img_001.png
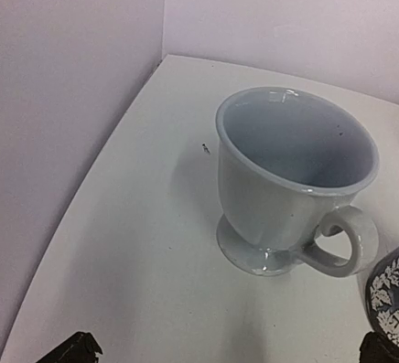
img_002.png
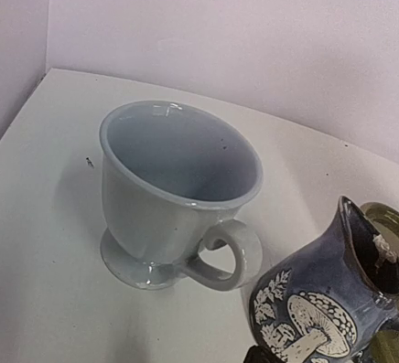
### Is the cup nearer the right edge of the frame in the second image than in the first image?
no

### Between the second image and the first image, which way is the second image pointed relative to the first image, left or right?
right

